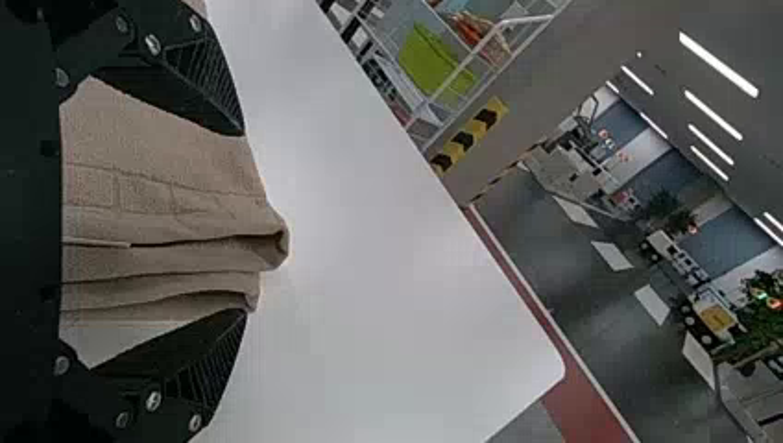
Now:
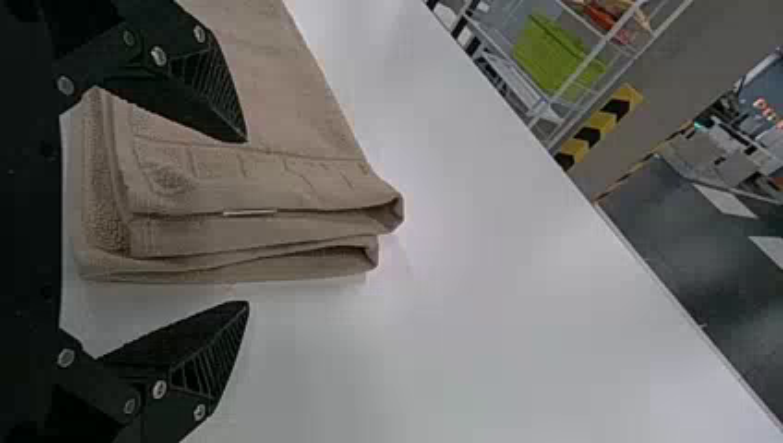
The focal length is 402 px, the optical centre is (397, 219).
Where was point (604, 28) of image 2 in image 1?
[472, 44]
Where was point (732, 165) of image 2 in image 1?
[582, 183]
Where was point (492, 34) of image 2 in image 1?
[382, 38]
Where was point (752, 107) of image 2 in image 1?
[598, 136]
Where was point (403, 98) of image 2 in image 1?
[271, 56]
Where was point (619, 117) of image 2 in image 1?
[489, 125]
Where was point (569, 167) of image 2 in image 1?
[447, 167]
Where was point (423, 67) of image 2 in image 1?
[296, 38]
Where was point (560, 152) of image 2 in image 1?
[439, 153]
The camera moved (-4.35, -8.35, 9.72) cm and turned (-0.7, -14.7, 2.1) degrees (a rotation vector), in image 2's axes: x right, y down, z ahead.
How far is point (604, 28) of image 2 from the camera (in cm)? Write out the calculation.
In image 1: (472, 44)
Lens distortion: small
With the camera's turn undone = (472, 44) rotated by (0.7, 14.7, -2.1) degrees = (580, 18)
Shift in x = 580 - 604 = -24 px
Pixels from centre = 580 - 397 = 183 px
Depth = (focal length × move right - pixels from centre × move ahead) / shift = (402 × (-4.35) - 183 × 9.72) / (-24) = (-1748.7 - 1778.76) / (-24) = -3527.46 / (-24) = 147.0 cm
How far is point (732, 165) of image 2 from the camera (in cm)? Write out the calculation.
In image 1: (582, 183)
Lens distortion: small
With the camera's turn undone = (582, 183) rotated by (0.7, 14.7, -2.1) degrees = (726, 161)
Shift in x = 726 - 732 = -6 px, too small to triangulate
Depth by eye ≈ 655.1 cm
